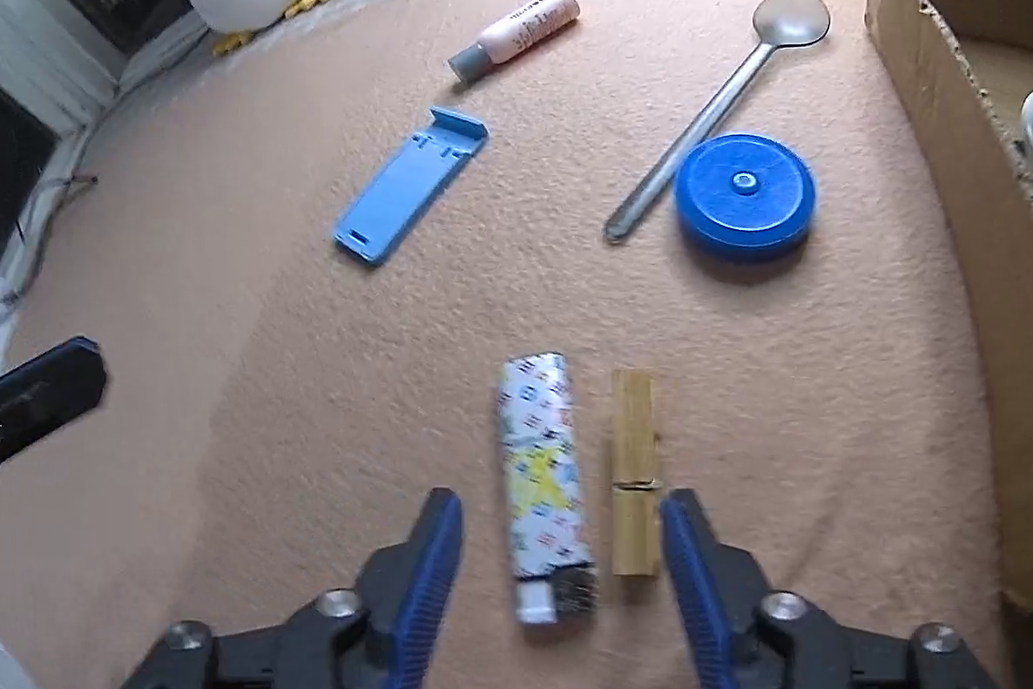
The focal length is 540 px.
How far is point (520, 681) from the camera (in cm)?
14.3
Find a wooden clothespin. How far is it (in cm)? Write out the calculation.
Pixel: (635, 473)
Endpoints: (635, 370), (637, 577)
Size in the image = √((637 - 635)² + (577 - 370)²) = 207 px
Real size ≈ 6.0 cm
Depth = focal length · real size / size in the image = 540 · 6.0 / 207 = 15.7 cm
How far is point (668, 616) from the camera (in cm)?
14.0
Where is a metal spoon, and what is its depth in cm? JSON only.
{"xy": [722, 107], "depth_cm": 19.0}
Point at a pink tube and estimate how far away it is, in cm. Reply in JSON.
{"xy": [519, 30], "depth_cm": 22.5}
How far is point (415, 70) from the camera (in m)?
0.258
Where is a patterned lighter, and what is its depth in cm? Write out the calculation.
Pixel: (545, 473)
Endpoints: (528, 356), (558, 622)
Size in the image = √((558 - 528)² + (622 - 356)²) = 268 px
Real size ≈ 8.1 cm
Depth = focal length · real size / size in the image = 540 · 8.1 / 268 = 16.3 cm
